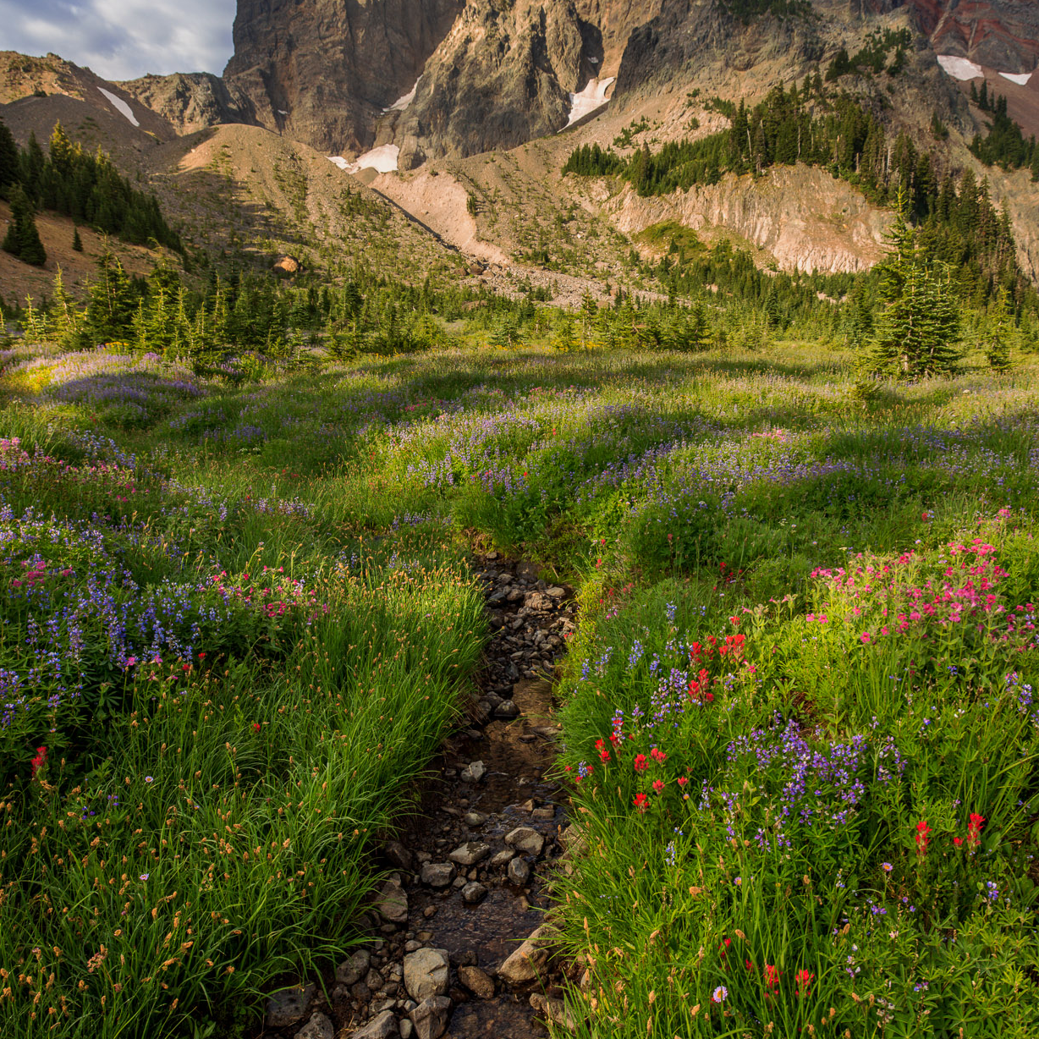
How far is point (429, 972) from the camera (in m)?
3.16
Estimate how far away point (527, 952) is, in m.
3.23
